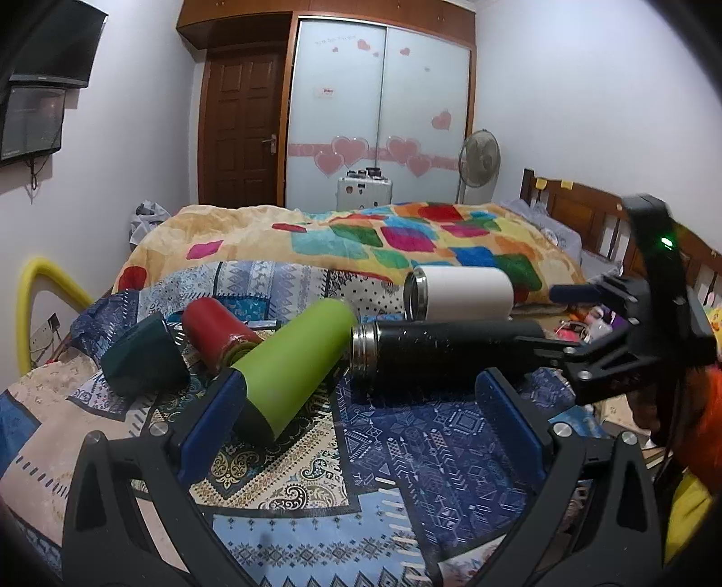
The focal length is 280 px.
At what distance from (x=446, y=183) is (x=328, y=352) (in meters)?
2.284

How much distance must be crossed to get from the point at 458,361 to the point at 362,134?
209.0cm

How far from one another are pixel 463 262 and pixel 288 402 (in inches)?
27.16

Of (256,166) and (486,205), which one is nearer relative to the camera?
(486,205)

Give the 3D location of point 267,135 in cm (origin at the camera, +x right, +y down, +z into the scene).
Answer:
(-89.5, -147.5, 222.7)

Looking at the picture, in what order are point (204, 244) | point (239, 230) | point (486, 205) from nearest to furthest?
1. point (204, 244)
2. point (239, 230)
3. point (486, 205)

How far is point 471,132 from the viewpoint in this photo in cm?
198.0

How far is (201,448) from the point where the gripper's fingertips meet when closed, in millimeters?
83

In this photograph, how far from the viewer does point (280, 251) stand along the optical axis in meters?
0.574

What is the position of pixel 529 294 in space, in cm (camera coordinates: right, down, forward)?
(51.8, 1.0, 74.8)

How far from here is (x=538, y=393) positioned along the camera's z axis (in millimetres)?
246

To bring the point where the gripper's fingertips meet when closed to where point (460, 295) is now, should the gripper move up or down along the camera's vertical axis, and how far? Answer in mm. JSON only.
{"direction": "up", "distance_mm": 30}

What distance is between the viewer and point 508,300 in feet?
1.078

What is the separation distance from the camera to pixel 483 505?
0.140m

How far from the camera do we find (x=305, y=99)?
1692 millimetres

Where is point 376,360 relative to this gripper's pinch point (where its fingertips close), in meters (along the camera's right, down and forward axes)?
(0.013, 0.024, 0.102)

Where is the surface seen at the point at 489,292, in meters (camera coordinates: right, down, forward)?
(0.161, 0.002, 0.323)

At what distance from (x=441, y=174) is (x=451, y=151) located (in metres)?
0.231

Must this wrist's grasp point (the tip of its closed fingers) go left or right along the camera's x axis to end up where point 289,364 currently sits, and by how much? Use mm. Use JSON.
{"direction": "left", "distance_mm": 55}

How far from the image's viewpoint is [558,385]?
254 mm

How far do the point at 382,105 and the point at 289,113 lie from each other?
71.1cm

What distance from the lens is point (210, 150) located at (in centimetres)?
216.3

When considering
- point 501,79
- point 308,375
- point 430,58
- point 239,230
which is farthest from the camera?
point 430,58

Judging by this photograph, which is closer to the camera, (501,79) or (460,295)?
(460,295)

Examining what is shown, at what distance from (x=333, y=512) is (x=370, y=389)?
0.431 ft

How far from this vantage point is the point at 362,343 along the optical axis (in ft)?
0.778

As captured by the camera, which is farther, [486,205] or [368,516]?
[486,205]
